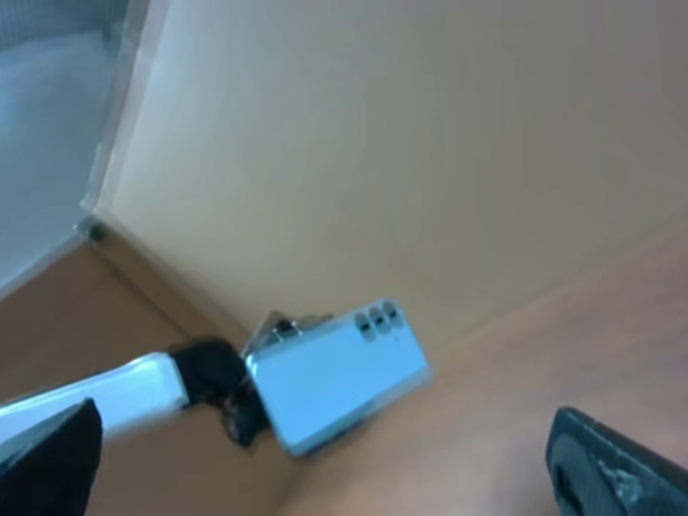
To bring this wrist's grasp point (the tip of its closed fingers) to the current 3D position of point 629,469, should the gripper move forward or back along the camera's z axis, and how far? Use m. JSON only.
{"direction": "back", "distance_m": 0.023}

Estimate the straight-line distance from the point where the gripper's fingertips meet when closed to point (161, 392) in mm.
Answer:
388

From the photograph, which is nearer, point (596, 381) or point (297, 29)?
point (596, 381)

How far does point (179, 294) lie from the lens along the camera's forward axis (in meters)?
1.143

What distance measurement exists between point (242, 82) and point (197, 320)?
62.1 cm

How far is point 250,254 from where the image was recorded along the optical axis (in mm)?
988

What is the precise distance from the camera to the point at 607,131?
1.810 feet

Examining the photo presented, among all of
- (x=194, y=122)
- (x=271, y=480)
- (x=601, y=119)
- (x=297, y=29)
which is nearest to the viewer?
(x=601, y=119)

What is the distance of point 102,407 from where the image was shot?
40.8 centimetres

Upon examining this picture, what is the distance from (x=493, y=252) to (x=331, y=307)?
1.217 ft

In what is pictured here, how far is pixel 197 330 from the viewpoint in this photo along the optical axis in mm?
1122

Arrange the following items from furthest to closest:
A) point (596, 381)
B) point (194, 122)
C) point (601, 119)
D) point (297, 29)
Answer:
point (194, 122) → point (297, 29) → point (601, 119) → point (596, 381)

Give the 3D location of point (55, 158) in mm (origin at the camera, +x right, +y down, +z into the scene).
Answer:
(-1143, -394, 1780)

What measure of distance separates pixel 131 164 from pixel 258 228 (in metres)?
0.338

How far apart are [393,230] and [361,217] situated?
5.8cm

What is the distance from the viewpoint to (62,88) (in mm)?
1880

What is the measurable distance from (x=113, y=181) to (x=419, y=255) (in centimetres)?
74.6

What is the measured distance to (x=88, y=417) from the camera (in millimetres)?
87

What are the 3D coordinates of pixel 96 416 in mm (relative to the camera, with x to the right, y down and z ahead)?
(-51, 33, 93)

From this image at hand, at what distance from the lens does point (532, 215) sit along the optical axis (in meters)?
0.653

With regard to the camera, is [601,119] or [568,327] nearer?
[601,119]

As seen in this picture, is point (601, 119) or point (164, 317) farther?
point (164, 317)

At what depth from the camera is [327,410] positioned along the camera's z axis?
14.25 inches

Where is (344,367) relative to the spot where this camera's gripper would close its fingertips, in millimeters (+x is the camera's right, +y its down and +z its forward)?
(4, 52, 275)

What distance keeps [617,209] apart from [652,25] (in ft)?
0.703

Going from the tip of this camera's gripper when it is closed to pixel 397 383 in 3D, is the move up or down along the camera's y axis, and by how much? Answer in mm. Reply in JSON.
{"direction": "down", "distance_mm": 66}

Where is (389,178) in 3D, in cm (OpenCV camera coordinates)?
(6.9, -12.3, 72.3)
